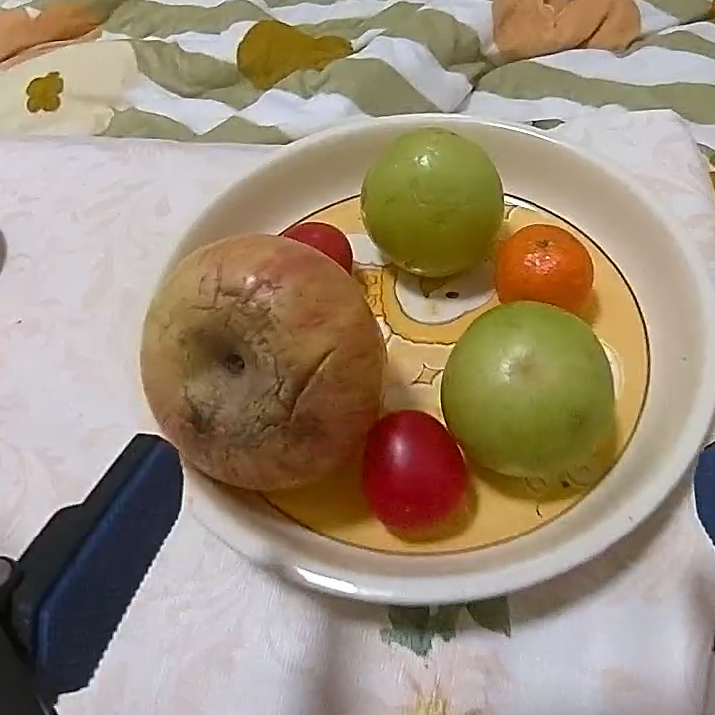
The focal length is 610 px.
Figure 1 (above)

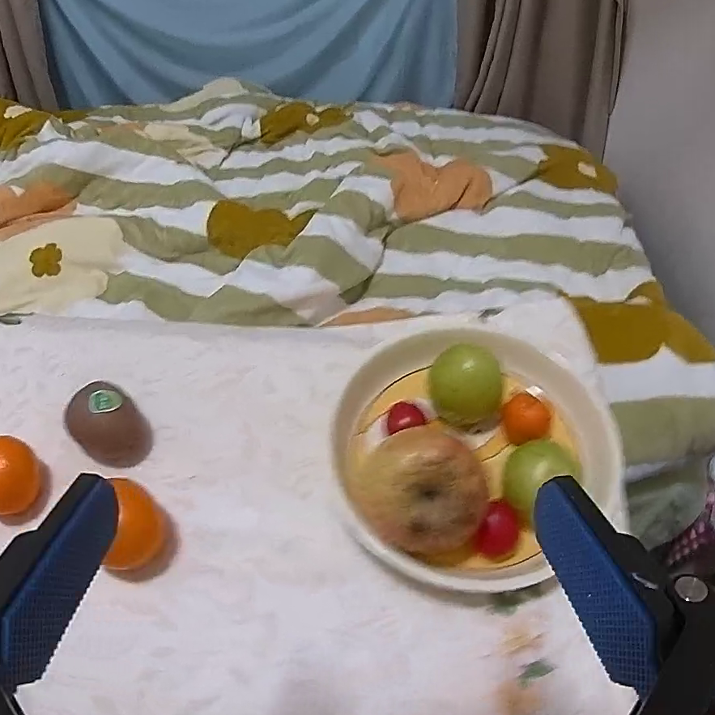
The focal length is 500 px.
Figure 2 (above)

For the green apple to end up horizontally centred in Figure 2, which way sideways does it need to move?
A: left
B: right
A

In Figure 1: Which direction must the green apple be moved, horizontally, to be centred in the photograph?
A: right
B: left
B

